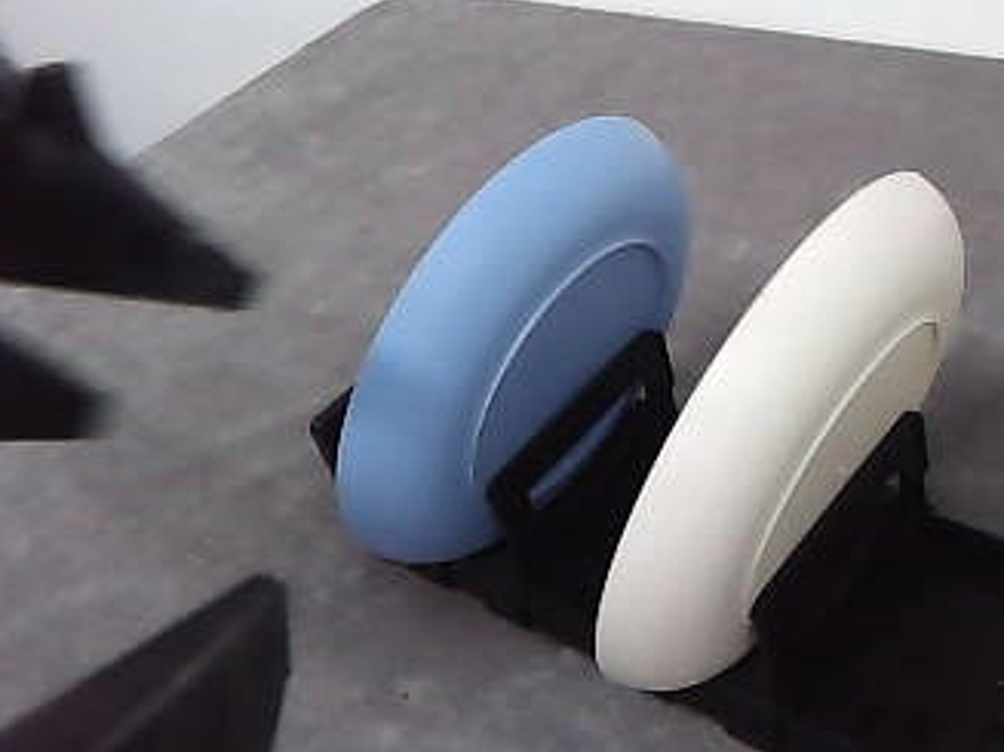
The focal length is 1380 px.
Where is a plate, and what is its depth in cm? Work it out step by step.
Position in the image: (833, 351)
Endpoints: (609, 676), (942, 201)
Apparent size = √((942 − 609)² + (676 − 201)²) = 580 px
Real size ≈ 18.9 cm
Distance from the camera = focal length × real size / apparent size = 1380 × 18.9 / 580 = 45.0 cm
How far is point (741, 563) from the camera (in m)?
0.425
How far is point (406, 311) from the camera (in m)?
0.463
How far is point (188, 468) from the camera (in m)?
0.708
